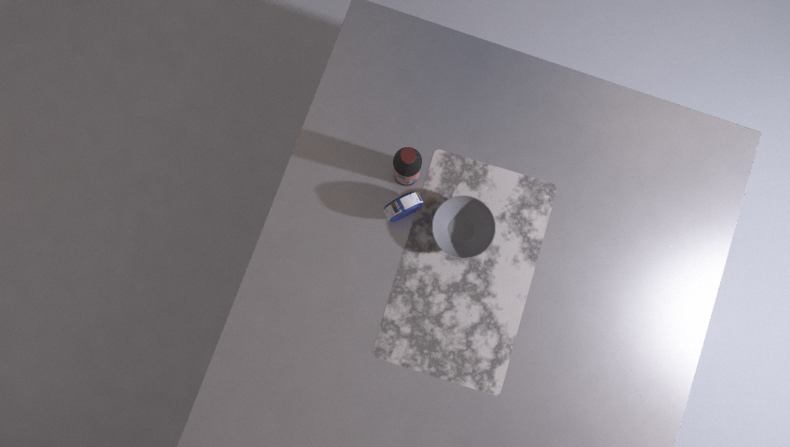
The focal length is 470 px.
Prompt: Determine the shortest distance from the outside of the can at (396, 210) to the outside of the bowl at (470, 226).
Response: 31 millimetres

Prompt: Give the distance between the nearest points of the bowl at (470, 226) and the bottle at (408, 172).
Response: 79 millimetres

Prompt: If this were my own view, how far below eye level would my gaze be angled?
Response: 83°

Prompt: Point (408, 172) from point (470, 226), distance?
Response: 208 millimetres

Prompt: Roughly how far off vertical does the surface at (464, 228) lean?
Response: 90°

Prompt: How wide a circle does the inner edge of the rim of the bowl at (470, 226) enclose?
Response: 132 millimetres

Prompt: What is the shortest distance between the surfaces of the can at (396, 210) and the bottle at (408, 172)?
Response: 24 millimetres

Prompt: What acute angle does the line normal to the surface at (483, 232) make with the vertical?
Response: 46°

